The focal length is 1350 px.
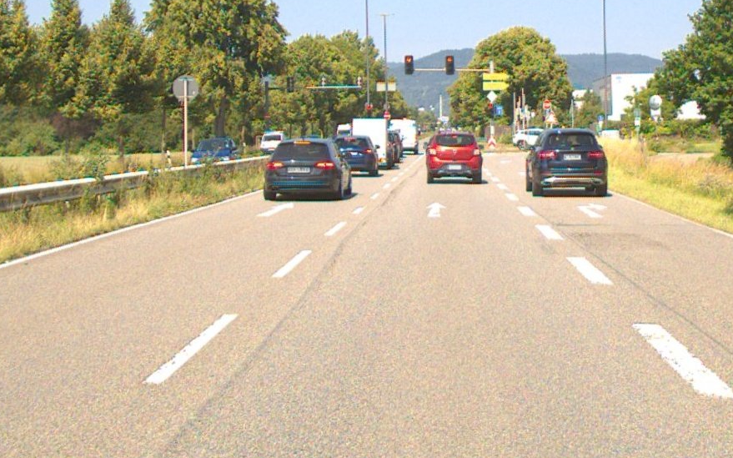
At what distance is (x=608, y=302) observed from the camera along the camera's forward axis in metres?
12.3

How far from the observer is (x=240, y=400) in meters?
7.93

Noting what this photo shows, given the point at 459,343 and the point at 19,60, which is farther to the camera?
the point at 19,60

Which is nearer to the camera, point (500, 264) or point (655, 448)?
point (655, 448)

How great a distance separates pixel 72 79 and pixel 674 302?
217ft

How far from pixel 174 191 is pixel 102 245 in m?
9.28

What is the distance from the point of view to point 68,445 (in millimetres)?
6827

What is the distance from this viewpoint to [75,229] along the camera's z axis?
65.1 ft

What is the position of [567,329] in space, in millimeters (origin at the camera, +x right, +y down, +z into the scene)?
(1573, 755, 10527)

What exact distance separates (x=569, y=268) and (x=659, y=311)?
12.5 feet

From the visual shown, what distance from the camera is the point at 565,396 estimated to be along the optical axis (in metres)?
7.87

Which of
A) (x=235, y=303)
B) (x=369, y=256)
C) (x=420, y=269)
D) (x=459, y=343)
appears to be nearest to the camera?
(x=459, y=343)

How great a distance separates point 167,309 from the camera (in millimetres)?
12007

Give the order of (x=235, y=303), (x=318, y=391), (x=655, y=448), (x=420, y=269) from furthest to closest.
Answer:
(x=420, y=269) → (x=235, y=303) → (x=318, y=391) → (x=655, y=448)

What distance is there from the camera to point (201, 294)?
13.0 meters

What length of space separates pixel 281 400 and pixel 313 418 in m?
0.60

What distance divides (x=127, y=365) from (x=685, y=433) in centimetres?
390

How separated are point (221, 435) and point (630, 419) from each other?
2.17 metres

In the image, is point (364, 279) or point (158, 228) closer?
point (364, 279)

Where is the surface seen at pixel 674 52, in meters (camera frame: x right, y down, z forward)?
(14.99, -8.16, 64.34)

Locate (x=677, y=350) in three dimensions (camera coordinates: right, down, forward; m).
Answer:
(2.21, 0.83, 9.50)

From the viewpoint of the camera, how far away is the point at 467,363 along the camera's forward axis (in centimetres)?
904

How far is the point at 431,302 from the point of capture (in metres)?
12.2
